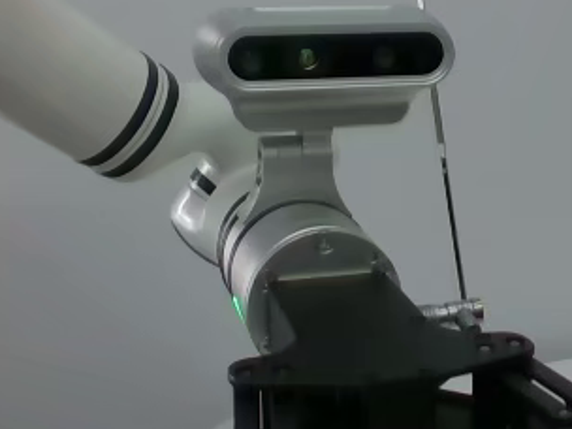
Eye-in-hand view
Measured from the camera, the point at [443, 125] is 79 centimetres away.
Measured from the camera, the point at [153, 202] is 80 centimetres away.
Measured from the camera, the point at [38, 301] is 82 centimetres away.
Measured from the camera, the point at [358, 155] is 80 centimetres away.
